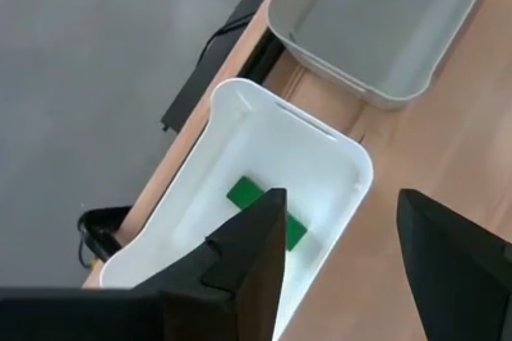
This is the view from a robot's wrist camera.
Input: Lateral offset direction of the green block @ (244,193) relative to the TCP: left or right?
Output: left
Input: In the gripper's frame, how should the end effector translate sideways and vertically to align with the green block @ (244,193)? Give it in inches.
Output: 2.8 in left and 4.6 in down
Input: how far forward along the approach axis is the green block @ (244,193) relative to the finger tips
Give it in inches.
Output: approximately 9.1 in
